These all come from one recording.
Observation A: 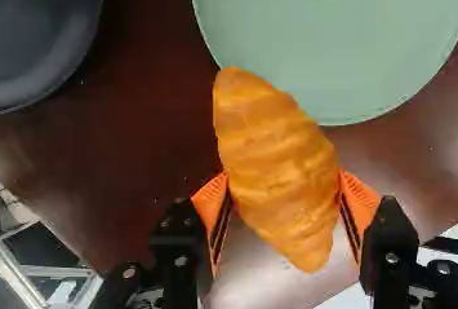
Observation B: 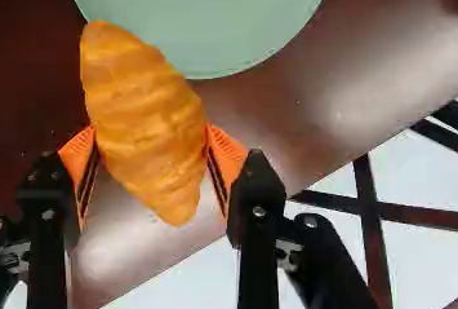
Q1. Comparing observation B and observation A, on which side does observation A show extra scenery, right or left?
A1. left

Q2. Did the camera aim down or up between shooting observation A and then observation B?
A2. down

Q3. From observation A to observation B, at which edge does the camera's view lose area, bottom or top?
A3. top

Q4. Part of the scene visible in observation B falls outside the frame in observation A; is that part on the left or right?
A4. right

